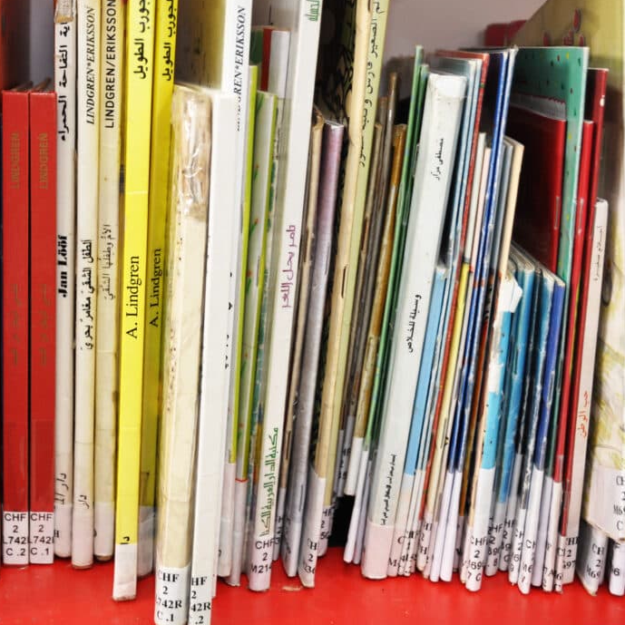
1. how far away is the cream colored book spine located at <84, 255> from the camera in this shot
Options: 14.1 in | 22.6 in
22.6 in
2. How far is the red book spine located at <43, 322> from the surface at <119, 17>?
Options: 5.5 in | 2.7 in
5.5 in
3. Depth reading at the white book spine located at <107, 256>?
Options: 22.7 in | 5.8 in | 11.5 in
22.7 in
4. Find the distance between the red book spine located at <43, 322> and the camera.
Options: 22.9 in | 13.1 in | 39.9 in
22.9 in
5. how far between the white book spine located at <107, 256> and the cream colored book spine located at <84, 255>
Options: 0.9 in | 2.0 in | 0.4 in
0.4 in
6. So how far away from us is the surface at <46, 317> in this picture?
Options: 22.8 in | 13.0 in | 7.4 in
22.8 in
